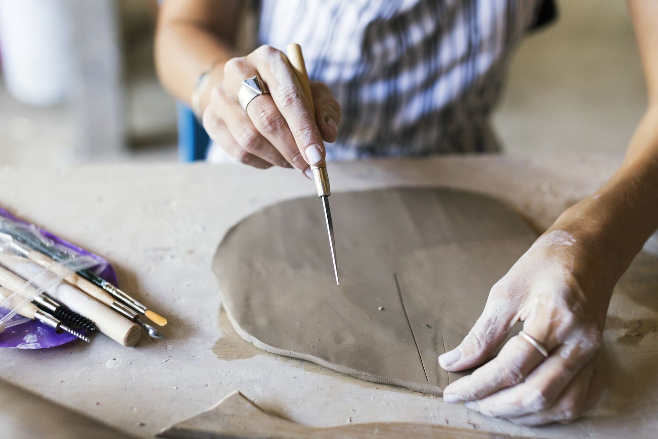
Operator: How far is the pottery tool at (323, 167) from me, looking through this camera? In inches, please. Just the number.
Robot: 19.1
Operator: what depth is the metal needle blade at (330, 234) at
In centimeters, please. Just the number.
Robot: 50.6
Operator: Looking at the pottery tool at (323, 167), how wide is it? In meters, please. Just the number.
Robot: 0.010
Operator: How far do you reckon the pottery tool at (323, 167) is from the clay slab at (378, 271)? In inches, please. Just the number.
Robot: 4.2
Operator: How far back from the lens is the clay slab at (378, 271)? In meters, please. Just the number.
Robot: 0.552
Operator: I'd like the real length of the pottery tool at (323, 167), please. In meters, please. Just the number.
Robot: 0.164
